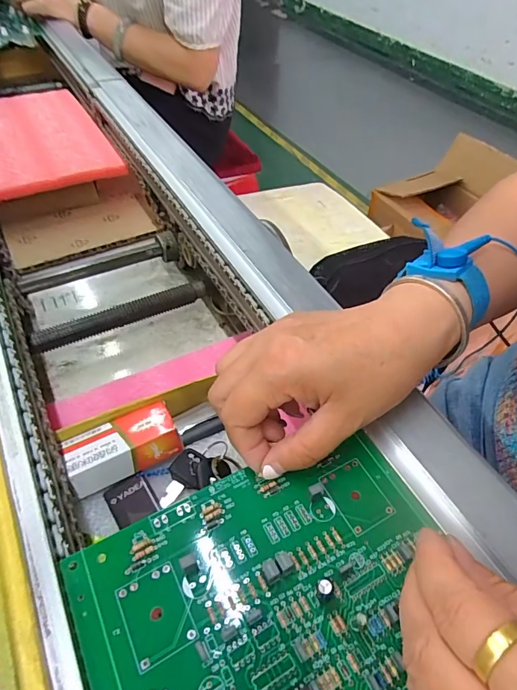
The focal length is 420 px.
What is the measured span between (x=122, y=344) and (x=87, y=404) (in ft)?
0.263

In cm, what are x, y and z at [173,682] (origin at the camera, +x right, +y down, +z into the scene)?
(-3.4, 13.7, 16.4)

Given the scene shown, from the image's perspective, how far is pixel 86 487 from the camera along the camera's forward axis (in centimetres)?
28.8

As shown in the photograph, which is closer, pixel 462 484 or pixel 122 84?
pixel 462 484

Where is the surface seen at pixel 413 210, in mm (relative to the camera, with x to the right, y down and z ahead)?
(456, -388, 1217)

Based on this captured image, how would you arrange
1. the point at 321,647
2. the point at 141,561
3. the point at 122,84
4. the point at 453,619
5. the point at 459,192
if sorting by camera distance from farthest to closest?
the point at 459,192 > the point at 122,84 > the point at 141,561 > the point at 321,647 > the point at 453,619

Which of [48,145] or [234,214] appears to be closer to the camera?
[234,214]

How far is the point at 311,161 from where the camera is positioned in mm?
2073

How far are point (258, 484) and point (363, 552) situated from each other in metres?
0.062

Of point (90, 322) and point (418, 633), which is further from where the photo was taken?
point (90, 322)

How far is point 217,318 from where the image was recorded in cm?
45.3

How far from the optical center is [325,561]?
193 millimetres

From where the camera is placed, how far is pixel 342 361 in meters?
0.192

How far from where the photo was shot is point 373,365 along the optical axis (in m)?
0.194

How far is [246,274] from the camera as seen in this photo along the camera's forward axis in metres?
0.334

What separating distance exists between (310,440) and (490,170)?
52.28 inches

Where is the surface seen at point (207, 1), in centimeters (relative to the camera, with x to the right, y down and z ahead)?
(-7.8, -54.8, 72.4)

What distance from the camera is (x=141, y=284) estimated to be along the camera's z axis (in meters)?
0.491

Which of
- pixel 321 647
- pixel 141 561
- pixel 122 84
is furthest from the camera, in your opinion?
pixel 122 84

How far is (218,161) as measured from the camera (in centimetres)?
100.7

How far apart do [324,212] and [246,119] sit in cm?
181.1

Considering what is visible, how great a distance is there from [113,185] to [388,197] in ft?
2.827

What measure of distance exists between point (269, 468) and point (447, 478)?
9.6 cm
